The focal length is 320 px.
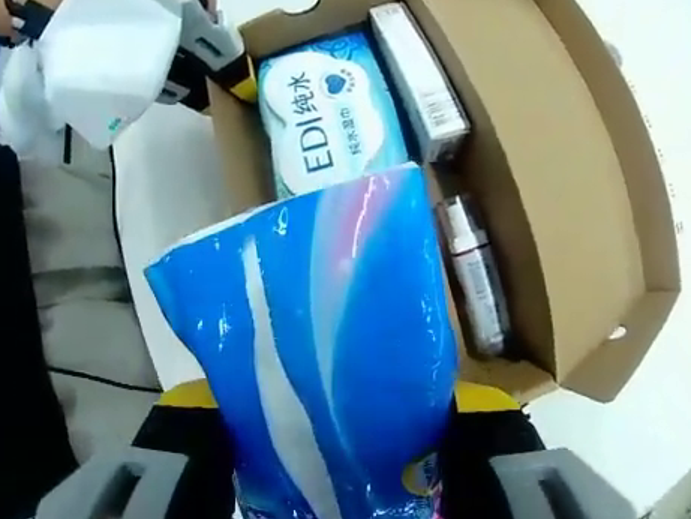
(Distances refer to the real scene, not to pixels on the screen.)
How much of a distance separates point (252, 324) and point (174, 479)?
4.4 centimetres

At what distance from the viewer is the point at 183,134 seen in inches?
10.51

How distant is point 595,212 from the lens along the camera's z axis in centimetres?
16.5

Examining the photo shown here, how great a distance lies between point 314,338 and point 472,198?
0.596 feet

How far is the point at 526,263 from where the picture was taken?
0.16m

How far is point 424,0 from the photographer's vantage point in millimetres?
148

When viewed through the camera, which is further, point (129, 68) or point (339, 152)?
point (339, 152)

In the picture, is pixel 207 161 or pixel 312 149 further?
pixel 207 161

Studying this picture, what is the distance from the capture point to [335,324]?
0.07m

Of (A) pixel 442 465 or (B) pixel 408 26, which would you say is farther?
(B) pixel 408 26

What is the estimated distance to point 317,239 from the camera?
7.3cm

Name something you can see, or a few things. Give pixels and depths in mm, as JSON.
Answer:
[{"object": "open cardboard shoe box", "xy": [576, 131], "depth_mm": 167}]

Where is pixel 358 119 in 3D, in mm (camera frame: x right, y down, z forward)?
(9, -89, 187)

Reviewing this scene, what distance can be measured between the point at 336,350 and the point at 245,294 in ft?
0.09

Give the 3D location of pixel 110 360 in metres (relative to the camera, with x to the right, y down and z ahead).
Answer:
(-0.228, 0.104, 0.235)

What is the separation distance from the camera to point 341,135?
7.42 inches

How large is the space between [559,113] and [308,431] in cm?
23.2

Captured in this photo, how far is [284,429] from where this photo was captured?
0.07m
